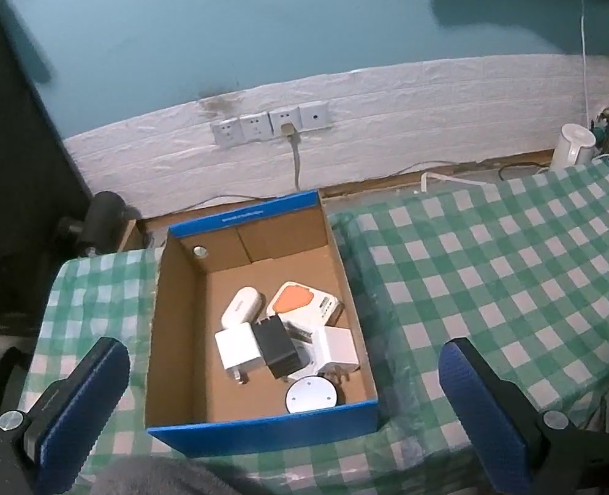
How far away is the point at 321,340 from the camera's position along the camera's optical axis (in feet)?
1.447

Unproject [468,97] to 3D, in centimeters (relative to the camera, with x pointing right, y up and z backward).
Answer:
(51.3, 45.5, -102.0)

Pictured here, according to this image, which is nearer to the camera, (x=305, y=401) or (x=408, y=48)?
(x=305, y=401)

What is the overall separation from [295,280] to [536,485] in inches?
20.26

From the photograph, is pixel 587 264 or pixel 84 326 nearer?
pixel 587 264

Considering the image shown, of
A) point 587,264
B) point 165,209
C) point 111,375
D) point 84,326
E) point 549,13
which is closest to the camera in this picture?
point 111,375

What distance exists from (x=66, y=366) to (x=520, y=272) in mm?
731

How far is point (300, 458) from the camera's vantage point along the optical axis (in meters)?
0.376

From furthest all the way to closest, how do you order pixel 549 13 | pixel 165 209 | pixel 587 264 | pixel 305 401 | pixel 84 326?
pixel 165 209
pixel 549 13
pixel 84 326
pixel 587 264
pixel 305 401

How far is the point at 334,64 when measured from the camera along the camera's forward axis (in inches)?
36.64

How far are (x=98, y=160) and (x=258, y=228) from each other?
831 mm

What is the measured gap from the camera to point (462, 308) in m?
0.486

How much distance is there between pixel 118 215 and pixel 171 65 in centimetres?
50.8

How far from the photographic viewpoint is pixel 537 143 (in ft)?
3.767

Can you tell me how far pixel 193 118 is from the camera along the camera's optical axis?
1.011m

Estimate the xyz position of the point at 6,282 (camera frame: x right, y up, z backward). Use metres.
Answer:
(-0.800, -0.107, -0.780)

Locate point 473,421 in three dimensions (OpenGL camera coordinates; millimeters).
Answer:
(46, -47, -87)

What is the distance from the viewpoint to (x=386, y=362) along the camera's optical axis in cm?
43.9

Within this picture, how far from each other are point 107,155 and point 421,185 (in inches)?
40.79

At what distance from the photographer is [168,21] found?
0.791 m

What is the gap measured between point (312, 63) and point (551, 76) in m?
0.806

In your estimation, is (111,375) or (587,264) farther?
(587,264)

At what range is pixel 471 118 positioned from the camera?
1.071 metres
